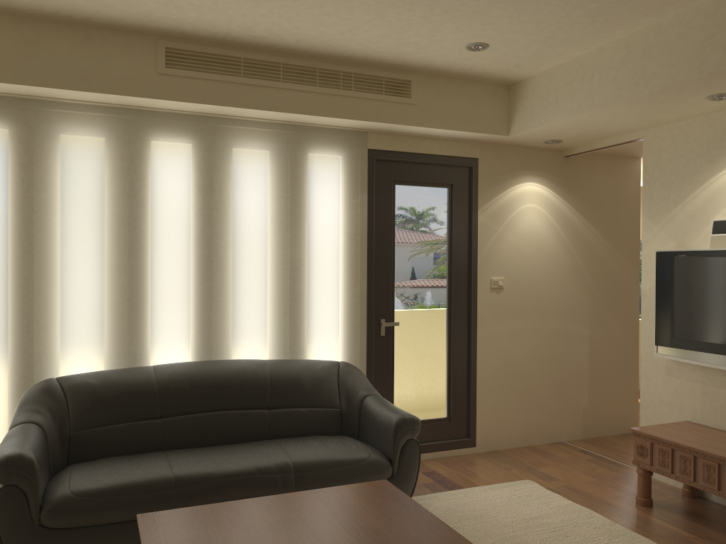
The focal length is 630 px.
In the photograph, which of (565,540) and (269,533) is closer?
(269,533)

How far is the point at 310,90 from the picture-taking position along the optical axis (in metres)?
4.34

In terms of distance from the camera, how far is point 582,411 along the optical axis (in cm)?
571

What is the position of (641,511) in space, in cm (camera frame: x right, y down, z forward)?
(178, 153, 402)

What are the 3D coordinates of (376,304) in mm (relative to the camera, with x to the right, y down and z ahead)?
(103, 258, 4914)

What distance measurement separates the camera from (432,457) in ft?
16.7

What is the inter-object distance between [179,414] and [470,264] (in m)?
2.61

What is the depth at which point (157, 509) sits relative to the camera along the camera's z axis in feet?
10.6

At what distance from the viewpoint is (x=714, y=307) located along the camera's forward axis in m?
4.08

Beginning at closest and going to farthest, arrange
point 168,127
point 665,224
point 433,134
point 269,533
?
point 269,533
point 168,127
point 665,224
point 433,134

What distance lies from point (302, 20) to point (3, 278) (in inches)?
94.8

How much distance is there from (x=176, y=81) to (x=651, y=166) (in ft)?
11.2

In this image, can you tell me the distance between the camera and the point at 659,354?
4.48 m

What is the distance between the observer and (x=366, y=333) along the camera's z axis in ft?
15.9

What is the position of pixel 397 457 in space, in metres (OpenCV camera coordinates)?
(0.21, 1.13, 3.80)

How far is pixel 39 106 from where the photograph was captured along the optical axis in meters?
3.94

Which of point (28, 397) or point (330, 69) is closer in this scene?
point (28, 397)

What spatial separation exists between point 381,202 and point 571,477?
8.23 ft

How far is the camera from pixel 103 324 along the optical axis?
4.10 m

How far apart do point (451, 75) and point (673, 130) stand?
1.65 meters

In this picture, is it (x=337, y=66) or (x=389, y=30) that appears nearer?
(x=389, y=30)

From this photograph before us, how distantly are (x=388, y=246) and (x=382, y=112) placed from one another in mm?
1033

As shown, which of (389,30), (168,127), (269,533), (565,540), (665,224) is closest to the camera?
(269,533)
